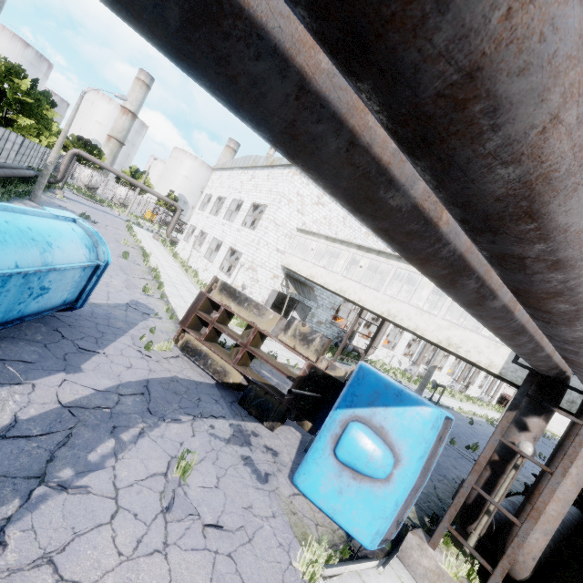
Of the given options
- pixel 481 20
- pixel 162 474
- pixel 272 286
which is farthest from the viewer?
pixel 272 286

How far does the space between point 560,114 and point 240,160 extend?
30.9 meters

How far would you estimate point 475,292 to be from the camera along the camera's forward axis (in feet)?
9.23

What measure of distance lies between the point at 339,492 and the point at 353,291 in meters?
11.5

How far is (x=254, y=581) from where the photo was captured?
428 cm

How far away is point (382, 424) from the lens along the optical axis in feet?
18.2

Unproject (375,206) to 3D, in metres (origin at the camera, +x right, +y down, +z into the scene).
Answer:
(0.53, -0.54, 1.85)

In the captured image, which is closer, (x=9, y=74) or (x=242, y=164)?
(x=242, y=164)

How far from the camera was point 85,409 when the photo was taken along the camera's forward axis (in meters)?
5.67

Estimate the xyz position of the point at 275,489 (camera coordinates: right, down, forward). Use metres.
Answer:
(-0.34, 4.25, 6.25)

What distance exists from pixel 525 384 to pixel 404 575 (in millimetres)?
4490

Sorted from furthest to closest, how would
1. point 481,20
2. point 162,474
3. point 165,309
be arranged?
1. point 165,309
2. point 162,474
3. point 481,20

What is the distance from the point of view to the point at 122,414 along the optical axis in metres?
6.10

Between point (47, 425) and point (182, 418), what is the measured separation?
2.54m

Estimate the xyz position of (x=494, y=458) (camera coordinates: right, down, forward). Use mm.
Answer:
(4482, 3696, 6445)

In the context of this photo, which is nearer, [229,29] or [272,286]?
[229,29]

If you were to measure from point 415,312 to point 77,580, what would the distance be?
12.7 metres

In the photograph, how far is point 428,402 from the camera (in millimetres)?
5605

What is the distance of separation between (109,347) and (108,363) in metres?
0.86

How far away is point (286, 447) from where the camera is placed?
794 centimetres

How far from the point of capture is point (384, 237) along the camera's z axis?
2.20 metres

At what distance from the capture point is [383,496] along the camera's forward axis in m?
5.25

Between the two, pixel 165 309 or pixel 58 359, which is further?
pixel 165 309
